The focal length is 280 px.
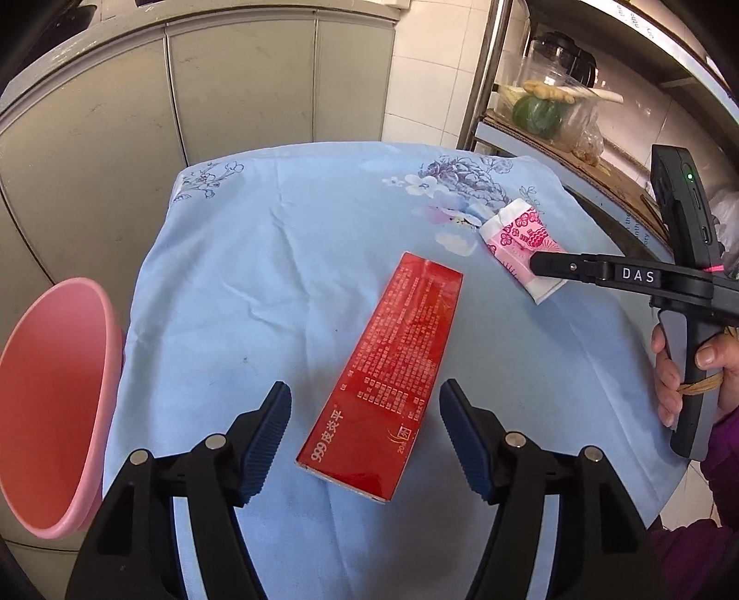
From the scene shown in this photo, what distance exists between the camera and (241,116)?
0.49 metres

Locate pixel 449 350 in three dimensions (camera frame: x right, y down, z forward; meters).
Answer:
(0.049, 0.022, 0.164)

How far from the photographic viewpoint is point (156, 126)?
1.135 feet

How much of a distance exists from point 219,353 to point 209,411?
0.04m

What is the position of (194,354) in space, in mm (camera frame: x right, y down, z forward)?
(-101, 24, 142)

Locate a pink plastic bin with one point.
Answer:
(51,411)

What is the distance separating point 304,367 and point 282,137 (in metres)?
0.73

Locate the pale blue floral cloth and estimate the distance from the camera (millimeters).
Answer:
[259, 259], 190 millimeters

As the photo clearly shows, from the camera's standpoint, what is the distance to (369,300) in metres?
0.18

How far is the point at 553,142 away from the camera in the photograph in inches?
14.91

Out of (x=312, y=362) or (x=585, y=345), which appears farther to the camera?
(x=585, y=345)

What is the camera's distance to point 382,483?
0.10 meters

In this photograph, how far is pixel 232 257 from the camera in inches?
7.40

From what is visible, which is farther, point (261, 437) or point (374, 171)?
point (374, 171)

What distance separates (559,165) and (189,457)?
0.59 metres

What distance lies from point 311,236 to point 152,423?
0.17m

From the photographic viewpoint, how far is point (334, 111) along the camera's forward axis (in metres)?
0.71

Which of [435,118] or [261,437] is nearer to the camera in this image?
[261,437]

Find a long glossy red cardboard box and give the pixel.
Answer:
(384, 374)

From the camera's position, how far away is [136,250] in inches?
18.45
